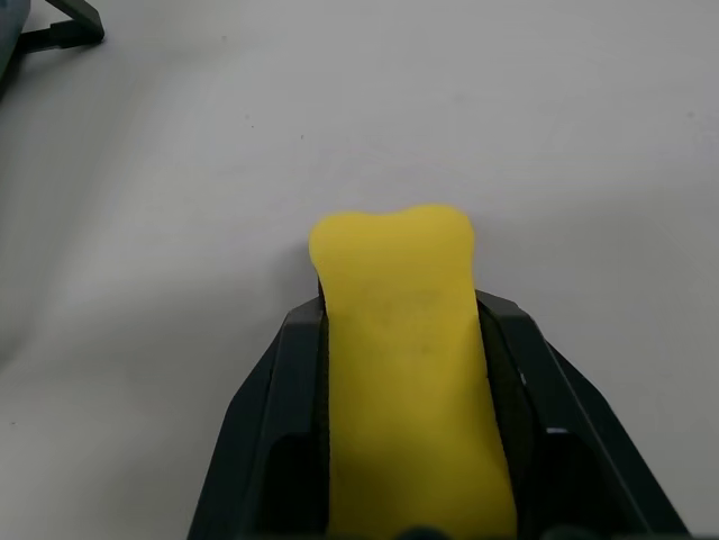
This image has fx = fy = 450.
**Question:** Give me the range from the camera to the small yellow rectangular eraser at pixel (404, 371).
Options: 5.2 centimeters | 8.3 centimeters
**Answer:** 8.3 centimeters

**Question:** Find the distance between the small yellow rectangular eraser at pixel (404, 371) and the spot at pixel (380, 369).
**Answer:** 0.5 centimeters.

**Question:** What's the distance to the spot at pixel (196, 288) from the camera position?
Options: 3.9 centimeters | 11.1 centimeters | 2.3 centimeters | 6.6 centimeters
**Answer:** 11.1 centimeters

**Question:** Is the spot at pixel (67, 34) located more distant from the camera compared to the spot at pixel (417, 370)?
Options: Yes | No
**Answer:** Yes

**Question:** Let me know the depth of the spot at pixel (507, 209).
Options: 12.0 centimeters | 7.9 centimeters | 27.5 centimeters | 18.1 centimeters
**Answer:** 12.0 centimeters

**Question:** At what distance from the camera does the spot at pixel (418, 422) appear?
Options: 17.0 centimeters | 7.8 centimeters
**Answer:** 7.8 centimeters

